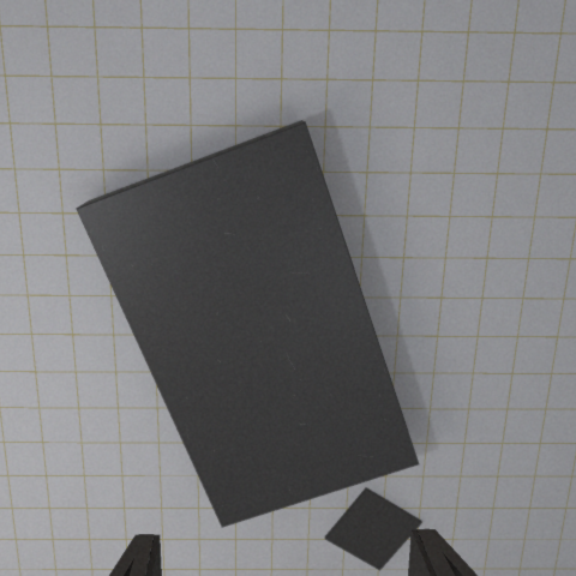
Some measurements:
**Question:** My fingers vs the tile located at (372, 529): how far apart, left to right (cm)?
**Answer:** Something like 8.9 centimetres to the right.

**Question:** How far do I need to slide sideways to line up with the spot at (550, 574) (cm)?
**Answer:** From here, 23.3 centimetres to the right.

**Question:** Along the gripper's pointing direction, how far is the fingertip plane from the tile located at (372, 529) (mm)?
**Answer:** Looks like 285 millimetres.

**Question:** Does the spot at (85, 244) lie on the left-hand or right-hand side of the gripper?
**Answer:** Should be left.

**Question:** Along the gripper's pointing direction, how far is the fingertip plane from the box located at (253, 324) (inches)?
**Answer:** Estimated 10.0 inches.

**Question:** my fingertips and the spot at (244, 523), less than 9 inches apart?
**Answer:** no

